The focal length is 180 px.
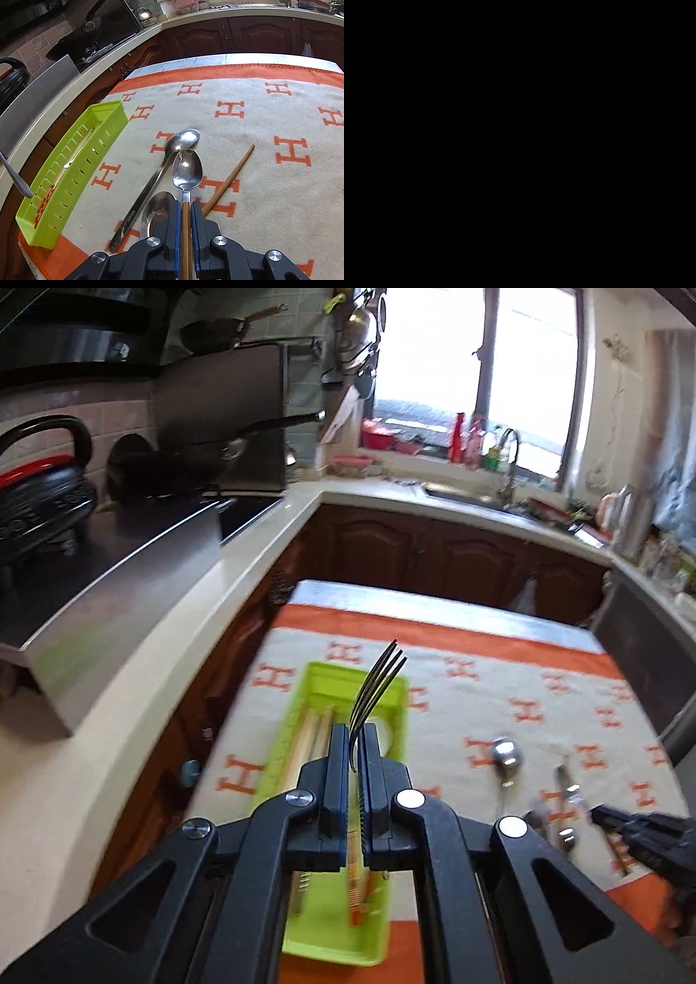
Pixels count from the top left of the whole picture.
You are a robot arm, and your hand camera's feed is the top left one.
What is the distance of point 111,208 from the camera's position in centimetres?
21.3

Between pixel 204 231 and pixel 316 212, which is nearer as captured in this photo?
pixel 204 231

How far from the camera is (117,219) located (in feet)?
0.65

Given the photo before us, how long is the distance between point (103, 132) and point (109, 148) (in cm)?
3.4

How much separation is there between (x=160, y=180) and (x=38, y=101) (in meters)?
0.43

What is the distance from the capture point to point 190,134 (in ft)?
0.83

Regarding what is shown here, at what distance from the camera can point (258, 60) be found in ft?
1.24

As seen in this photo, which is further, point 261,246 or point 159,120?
point 159,120

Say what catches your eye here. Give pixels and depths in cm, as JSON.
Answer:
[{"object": "green tray", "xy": [76, 167], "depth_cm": 24.3}, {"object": "orange-patterned cloth", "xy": [277, 144], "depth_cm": 19.4}, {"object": "wooden-handled spoon", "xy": [187, 173], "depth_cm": 15.7}]

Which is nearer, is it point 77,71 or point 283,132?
point 283,132

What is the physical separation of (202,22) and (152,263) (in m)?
0.97

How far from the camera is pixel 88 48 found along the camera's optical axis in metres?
0.69

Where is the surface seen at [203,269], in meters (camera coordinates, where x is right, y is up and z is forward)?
(0.012, -0.053, 0.058)

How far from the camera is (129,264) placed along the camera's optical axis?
2.27 inches

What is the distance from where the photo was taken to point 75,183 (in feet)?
0.80

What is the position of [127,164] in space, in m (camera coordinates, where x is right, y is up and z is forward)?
(-0.067, -0.036, 0.260)

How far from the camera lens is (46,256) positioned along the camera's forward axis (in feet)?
0.61

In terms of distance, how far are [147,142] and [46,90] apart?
1.263 feet
